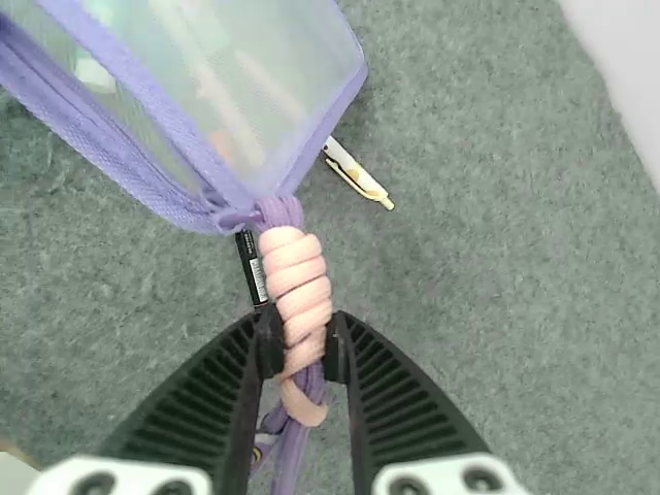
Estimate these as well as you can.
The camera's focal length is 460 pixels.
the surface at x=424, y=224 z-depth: 34.8 centimeters
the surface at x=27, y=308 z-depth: 25.3 centimeters
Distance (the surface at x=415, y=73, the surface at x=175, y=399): 30.5 centimeters
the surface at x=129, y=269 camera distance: 27.1 centimeters
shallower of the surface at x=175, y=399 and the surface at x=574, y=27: the surface at x=175, y=399
